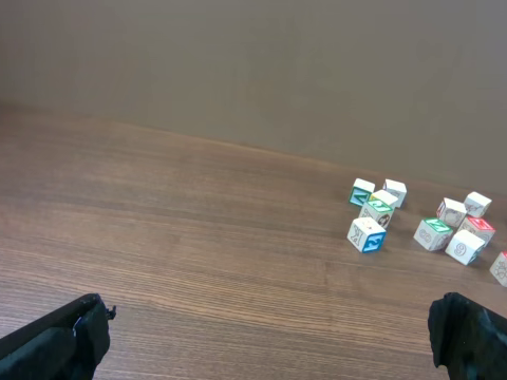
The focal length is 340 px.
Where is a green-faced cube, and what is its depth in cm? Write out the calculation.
Position in the image: (434, 231)
Opposite edges: (420, 225), (446, 244)
Apparent size = √((446 - 420)² + (244 - 225)²) = 32 px
Physical size ≈ 4.1 cm
Depth = focal length · physical size / apparent size = 340 · 4.1 / 32 = 43.6 cm
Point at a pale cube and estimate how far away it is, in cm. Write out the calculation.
Position in the image: (365, 236)
Opposite edges: (352, 221), (379, 248)
Apparent size = √((379 - 352)² + (248 - 221)²) = 38 px
Physical size ≈ 4.7 cm
Depth = focal length · physical size / apparent size = 340 · 4.7 / 38 = 42.1 cm
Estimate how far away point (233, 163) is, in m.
0.554
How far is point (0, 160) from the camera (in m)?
0.435
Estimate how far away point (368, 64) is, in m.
0.549
